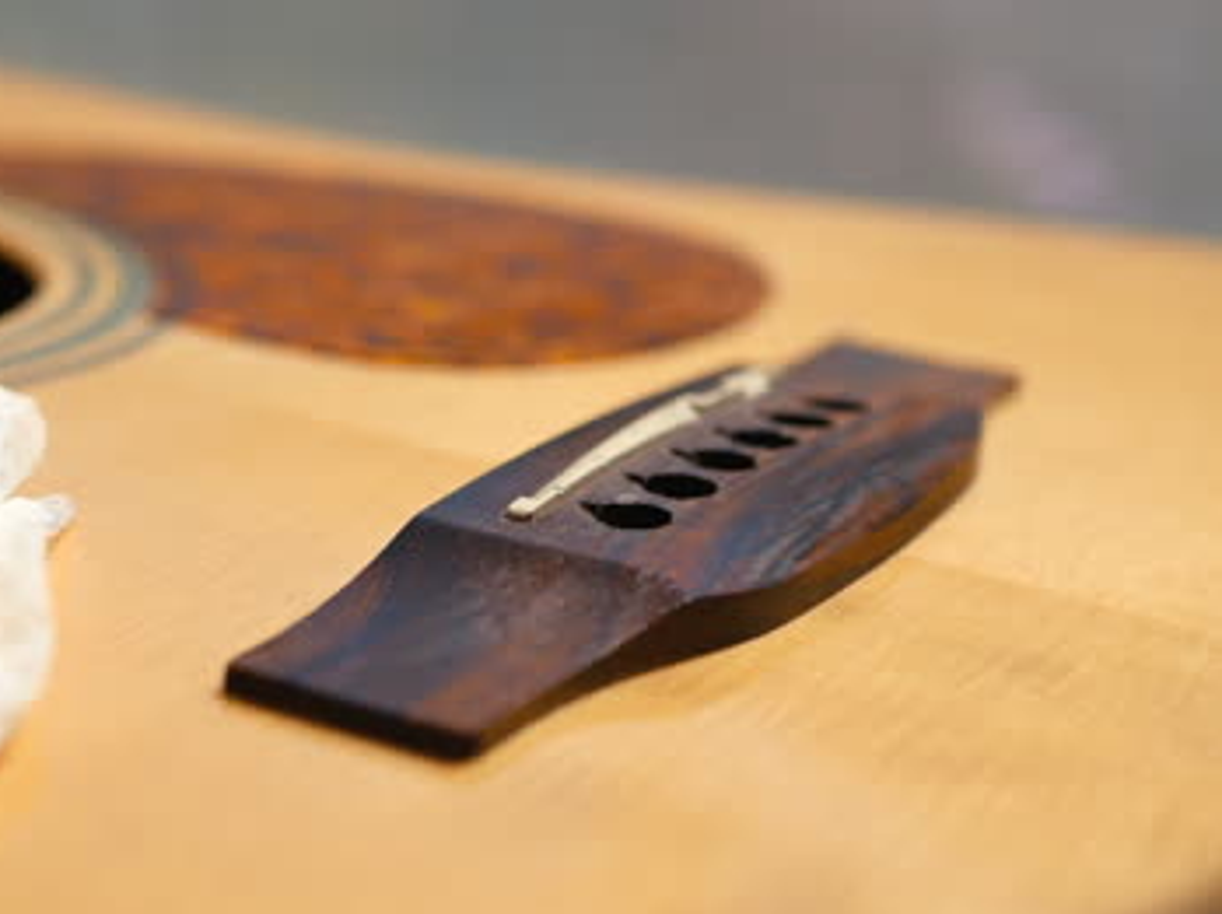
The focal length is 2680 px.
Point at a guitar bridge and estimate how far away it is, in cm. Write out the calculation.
Position in the image: (628, 548)
Opposite edges: (236, 695), (1013, 379)
Span in pixels = √((1013 - 236)² + (695 - 379)²) = 839 px
Physical span ≈ 11.5 cm
Depth = focal length × physical span / span in pixels = 2680 × 11.5 / 839 = 36.7 cm
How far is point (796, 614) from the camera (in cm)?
37.0
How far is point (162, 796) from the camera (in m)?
0.309
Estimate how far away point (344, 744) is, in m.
0.321
